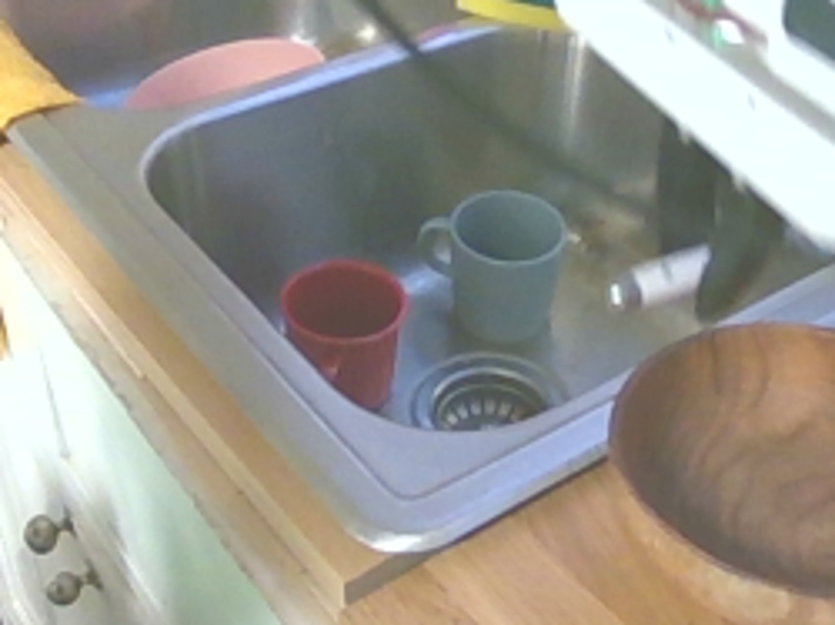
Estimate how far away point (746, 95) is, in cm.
44.7
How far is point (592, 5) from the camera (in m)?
0.515
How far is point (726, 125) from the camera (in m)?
0.463
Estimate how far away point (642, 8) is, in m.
0.484
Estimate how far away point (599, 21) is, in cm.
51.5
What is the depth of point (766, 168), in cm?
45.1
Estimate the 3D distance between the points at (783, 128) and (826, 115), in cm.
2.1
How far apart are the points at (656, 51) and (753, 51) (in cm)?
5.4
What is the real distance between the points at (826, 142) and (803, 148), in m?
0.010
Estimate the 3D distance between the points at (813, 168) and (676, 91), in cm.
7.2
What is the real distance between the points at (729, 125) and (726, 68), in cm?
2.1
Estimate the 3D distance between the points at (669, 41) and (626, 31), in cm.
2.8
